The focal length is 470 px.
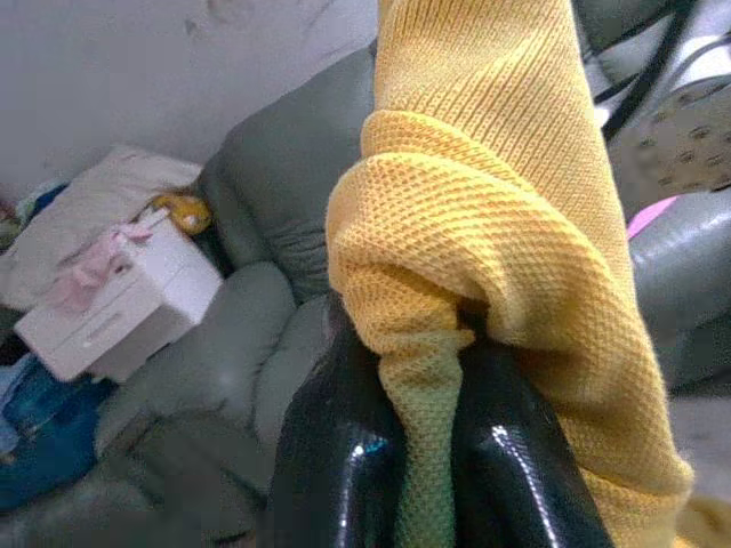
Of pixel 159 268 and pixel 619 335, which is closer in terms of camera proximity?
pixel 619 335

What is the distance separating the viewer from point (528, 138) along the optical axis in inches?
3.10

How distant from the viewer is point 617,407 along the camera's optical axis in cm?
7.1

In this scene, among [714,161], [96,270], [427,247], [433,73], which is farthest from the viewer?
[96,270]

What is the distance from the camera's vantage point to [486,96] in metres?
0.08

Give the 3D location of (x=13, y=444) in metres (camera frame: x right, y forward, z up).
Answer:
(-0.754, 0.980, -0.368)

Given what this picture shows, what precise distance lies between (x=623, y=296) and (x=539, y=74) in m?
0.04

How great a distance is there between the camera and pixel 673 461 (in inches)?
3.01

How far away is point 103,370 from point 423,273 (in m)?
1.25

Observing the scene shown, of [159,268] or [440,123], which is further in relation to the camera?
[159,268]

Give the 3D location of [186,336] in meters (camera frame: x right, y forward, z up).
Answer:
(-0.433, 1.102, -0.153)

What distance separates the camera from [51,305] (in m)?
1.05

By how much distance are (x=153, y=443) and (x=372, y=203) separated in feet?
3.61

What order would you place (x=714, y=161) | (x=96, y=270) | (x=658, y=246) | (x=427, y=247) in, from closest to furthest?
(x=427, y=247)
(x=714, y=161)
(x=658, y=246)
(x=96, y=270)

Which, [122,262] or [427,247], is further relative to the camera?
[122,262]

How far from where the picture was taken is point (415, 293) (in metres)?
0.06

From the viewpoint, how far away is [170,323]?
3.599ft

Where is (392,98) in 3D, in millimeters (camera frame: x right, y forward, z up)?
(4, 82, 31)

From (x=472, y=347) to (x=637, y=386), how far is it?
0.03 m

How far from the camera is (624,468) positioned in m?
0.08

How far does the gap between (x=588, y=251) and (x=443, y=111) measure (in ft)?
0.11

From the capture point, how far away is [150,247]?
1.14m

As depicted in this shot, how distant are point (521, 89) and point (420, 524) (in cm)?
7.0
